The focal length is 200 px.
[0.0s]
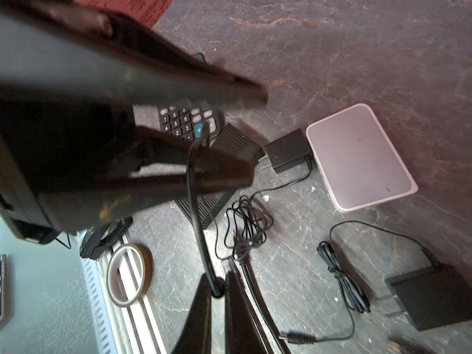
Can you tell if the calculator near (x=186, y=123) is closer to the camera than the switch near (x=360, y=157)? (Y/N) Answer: N
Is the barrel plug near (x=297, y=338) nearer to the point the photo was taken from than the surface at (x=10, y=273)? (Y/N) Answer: Y
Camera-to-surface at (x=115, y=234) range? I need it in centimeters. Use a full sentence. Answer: By my estimate, the surface at (x=115, y=234) is 35 centimetres from the camera.
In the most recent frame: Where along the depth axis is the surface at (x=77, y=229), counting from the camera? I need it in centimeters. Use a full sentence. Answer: Seen from the camera, the surface at (x=77, y=229) lies at a depth of 8 centimetres.
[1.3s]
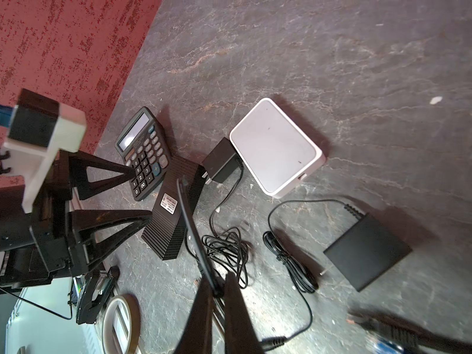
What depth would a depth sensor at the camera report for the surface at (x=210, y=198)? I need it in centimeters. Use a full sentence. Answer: The estimated depth of the surface at (x=210, y=198) from the camera is 29 centimetres.
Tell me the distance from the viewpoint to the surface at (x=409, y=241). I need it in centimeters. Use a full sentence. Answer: In this image, the depth of the surface at (x=409, y=241) is roughly 18 centimetres.
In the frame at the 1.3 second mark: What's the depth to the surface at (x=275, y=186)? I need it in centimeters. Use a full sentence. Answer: From where the picture was taken, the surface at (x=275, y=186) is about 22 centimetres away.
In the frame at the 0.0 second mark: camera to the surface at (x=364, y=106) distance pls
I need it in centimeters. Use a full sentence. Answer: Looking through the camera, the surface at (x=364, y=106) is about 24 centimetres away.
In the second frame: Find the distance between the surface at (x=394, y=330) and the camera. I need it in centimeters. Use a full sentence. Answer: The estimated depth of the surface at (x=394, y=330) from the camera is 16 centimetres.
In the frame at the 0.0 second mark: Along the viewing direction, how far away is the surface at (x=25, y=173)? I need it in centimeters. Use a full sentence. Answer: The distance between the lens and the surface at (x=25, y=173) is 6 centimetres.
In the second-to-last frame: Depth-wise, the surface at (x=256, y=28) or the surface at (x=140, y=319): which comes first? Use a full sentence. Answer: Of the two, the surface at (x=256, y=28) and the surface at (x=140, y=319), the one nearest the camera is the surface at (x=140, y=319).
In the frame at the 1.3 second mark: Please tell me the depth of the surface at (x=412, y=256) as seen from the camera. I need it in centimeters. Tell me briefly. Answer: The depth at the surface at (x=412, y=256) is 17 centimetres.
